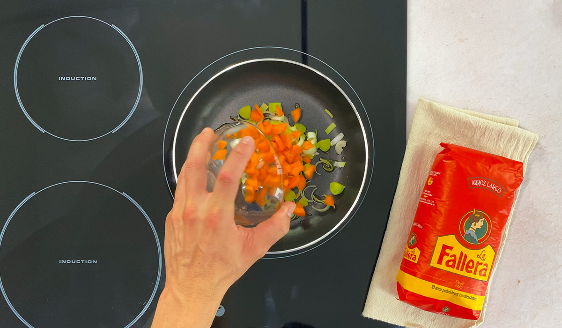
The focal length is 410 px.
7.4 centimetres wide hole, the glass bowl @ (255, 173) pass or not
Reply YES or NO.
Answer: NO
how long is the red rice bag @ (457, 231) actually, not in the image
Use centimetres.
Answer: 17 centimetres
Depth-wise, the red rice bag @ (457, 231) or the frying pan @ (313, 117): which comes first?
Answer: the red rice bag
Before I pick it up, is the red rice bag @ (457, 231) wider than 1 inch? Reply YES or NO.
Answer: YES
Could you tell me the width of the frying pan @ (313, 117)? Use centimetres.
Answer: 22 centimetres
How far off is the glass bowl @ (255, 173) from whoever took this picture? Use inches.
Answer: 16 inches
